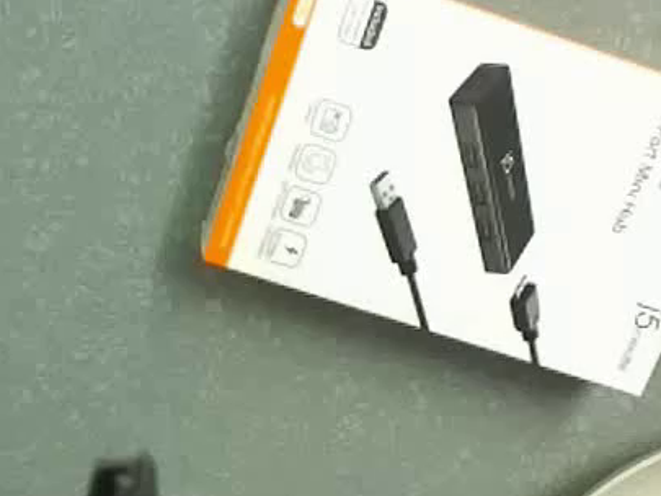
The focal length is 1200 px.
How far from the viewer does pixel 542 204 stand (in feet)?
1.627

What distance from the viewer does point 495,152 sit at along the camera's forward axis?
48.9 cm

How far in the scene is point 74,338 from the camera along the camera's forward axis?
52.7 centimetres

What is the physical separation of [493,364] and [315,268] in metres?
0.109

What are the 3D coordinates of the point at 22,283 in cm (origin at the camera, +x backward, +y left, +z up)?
(-51.9, 13.6, -1.5)

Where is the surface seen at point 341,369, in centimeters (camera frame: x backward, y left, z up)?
(-54.4, -0.5, -5.6)

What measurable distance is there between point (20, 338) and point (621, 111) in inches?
10.68

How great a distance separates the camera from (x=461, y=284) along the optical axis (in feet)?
1.639

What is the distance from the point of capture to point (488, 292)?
1.645 ft

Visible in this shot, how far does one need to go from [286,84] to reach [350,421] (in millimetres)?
164

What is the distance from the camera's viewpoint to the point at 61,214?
0.514 metres

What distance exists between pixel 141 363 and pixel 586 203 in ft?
0.668

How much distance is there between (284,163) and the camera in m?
0.482

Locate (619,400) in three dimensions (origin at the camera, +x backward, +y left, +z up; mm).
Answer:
(-561, -133, -71)

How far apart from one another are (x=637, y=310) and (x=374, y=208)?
0.120 meters

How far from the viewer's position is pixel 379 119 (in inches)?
18.96

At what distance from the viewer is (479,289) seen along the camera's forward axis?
0.501 meters

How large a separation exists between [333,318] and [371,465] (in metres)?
0.074
